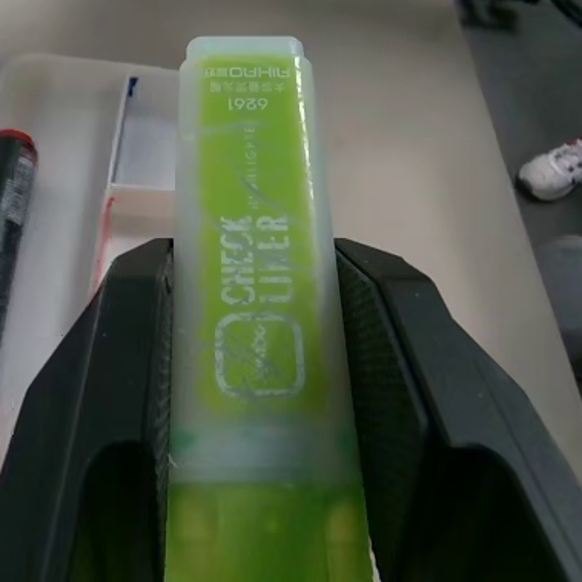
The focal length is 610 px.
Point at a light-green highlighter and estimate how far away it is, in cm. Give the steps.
Location: (257, 306)
Edge pixels: (175, 309), (340, 309)
Apparent span = 340 − 175 = 165 px
Actual span ≈ 2.3 cm
Depth = focal length × actual span ÷ apparent span = 610 × 2.3 ÷ 165 = 8.5 cm
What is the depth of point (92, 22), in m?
0.261
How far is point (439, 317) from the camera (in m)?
0.070
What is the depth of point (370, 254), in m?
0.088
